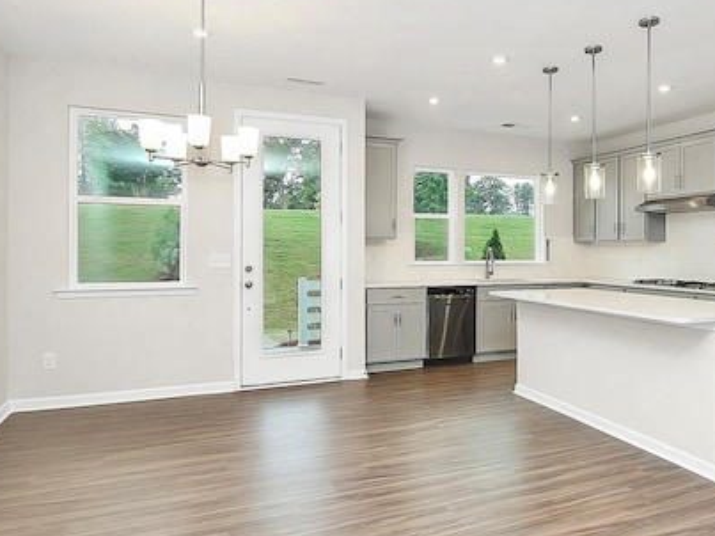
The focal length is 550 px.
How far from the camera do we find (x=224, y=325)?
16.9 ft

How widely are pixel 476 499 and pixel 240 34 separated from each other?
3287mm

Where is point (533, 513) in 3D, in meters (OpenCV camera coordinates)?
(0.86, 1.20, 2.66)

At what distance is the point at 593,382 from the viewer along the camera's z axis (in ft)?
12.7

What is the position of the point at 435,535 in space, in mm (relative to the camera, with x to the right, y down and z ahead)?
(364, 1203, 2520)

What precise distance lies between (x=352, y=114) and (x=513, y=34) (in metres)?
2.15

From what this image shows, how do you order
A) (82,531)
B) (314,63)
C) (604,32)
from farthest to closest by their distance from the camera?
(314,63) > (604,32) > (82,531)

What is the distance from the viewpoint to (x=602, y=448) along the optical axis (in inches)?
136

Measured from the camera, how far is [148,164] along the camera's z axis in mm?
4937

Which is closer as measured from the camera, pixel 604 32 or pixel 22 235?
pixel 604 32

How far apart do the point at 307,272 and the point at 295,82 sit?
1757mm

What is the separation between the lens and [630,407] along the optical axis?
11.6ft

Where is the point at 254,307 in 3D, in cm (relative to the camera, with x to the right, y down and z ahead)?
(-91, 36, 523)

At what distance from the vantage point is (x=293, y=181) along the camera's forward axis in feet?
17.5

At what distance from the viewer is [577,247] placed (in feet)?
23.7

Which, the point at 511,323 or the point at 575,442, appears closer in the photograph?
the point at 575,442

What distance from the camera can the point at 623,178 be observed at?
6.23m

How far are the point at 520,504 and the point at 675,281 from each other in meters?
4.09

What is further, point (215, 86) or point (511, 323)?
point (511, 323)

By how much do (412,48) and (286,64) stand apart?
1.08 meters

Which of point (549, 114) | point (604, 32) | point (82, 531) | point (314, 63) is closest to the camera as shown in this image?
point (82, 531)

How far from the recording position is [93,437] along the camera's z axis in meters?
4.07

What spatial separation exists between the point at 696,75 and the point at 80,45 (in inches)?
190
